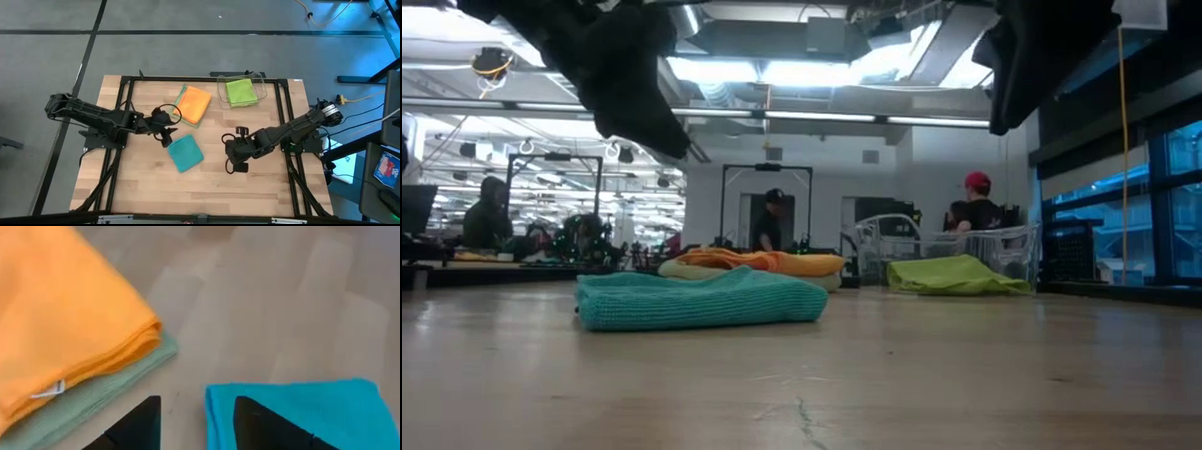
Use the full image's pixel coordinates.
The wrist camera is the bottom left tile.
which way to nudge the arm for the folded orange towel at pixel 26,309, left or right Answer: Left
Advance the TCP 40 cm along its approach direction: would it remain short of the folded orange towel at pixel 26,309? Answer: No
